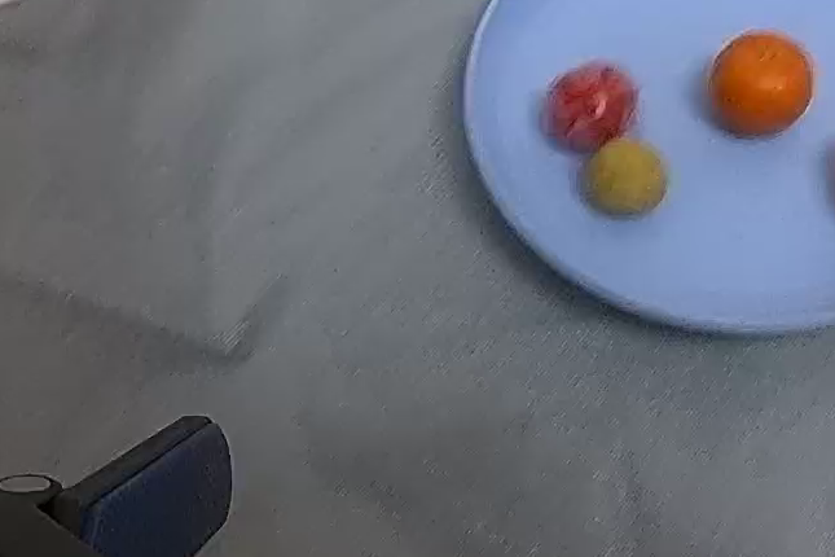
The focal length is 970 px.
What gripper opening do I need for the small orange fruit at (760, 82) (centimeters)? For the small orange fruit at (760, 82), the width is 3.7 centimeters.
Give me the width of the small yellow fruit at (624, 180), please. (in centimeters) The physical width of the small yellow fruit at (624, 180) comes out to 2.9 centimeters.
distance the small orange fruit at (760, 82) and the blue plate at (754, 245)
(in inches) Measured point to point, the small orange fruit at (760, 82) and the blue plate at (754, 245) are 2.2 inches apart.
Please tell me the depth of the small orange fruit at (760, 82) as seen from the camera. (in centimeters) The range from the camera to the small orange fruit at (760, 82) is 33.1 centimeters.
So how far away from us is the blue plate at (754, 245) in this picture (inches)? The distance between the lens and the blue plate at (754, 245) is 12.8 inches.
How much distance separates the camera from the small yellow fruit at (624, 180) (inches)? Measured from the camera, the small yellow fruit at (624, 180) is 12.8 inches away.
